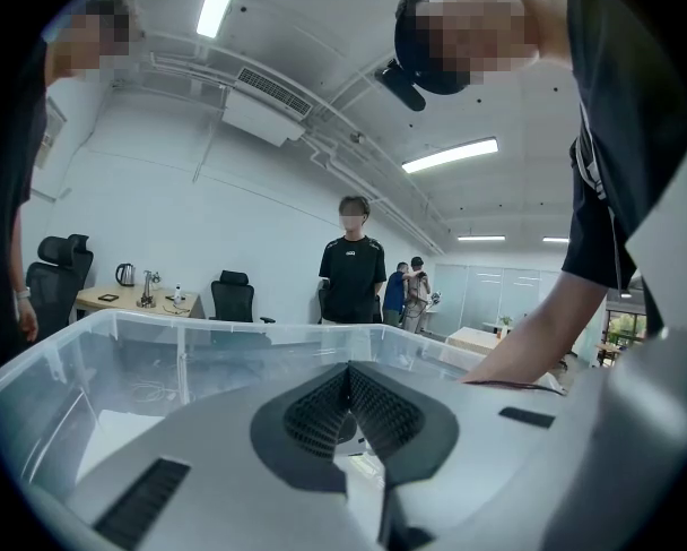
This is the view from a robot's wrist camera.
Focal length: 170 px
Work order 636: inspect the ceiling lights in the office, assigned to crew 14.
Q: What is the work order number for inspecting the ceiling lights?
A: The work order number is 636.
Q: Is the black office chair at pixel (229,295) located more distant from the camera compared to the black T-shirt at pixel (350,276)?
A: yes
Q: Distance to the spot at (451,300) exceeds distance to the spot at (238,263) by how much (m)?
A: approx. 2.89 m
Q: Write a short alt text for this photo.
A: A fisheye view from a gripper beside a clear plastic bin, with several people standing around a white-walled office.
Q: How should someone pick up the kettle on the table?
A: By its handle, keeping it upright
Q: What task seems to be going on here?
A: Setting up or testing a robot gripper
